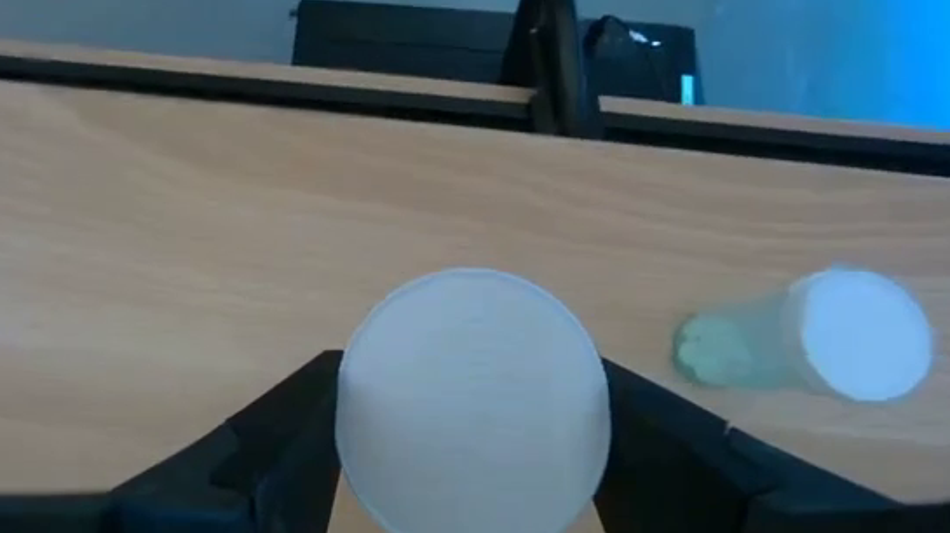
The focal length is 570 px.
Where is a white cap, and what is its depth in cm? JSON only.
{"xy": [863, 331], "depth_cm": 11.1}
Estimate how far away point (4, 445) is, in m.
0.167
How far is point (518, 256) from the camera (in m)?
0.174
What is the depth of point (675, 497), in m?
0.072
